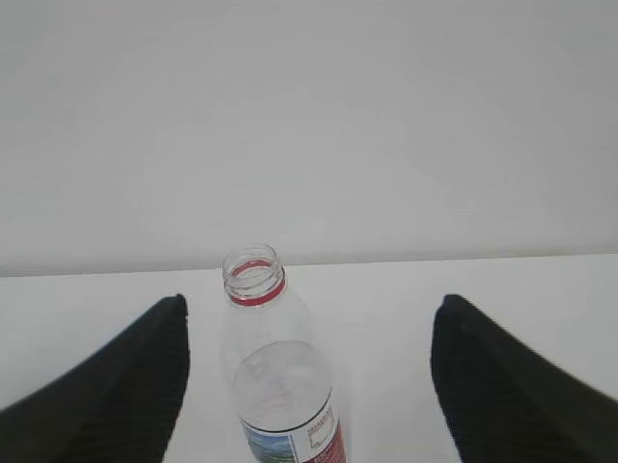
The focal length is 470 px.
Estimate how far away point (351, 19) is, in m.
0.397
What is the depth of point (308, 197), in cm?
51.8
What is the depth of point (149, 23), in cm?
40.8
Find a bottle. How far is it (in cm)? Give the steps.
Position in the image: (279, 385)
Edges: (227, 374), (316, 350)
Size in the image = √((316 − 227)² + (374 − 350)²) = 92 px
Real size ≈ 5.3 cm
Depth = focal length × real size / size in the image = 470 × 5.3 / 92 = 27.1 cm
